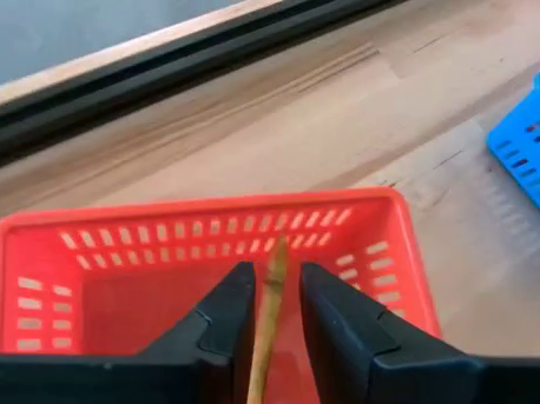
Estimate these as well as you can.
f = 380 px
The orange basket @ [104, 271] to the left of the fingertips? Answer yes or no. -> yes
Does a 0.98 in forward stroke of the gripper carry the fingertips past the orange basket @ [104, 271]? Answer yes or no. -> no
